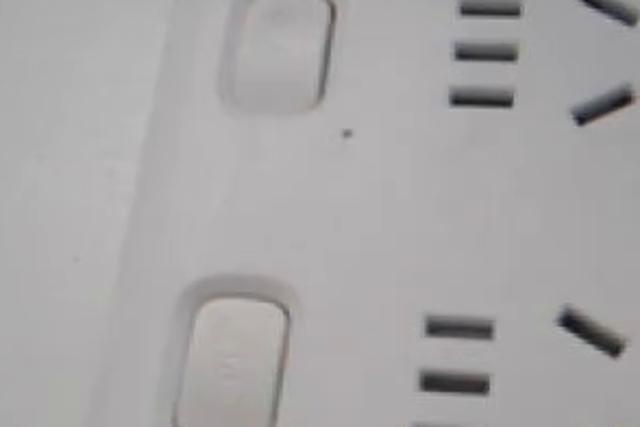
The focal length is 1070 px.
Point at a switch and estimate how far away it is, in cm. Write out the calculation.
Location: (229, 391)
Edges: (186, 366), (279, 381)
Span in the image = √((279 - 186)² + (381 - 366)²) = 94 px
True span ≈ 1.1 cm
Depth = focal length × true span / span in the image = 1070 × 1.1 / 94 = 12.5 cm
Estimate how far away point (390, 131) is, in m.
0.126
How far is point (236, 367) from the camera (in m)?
0.118
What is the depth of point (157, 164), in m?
0.130
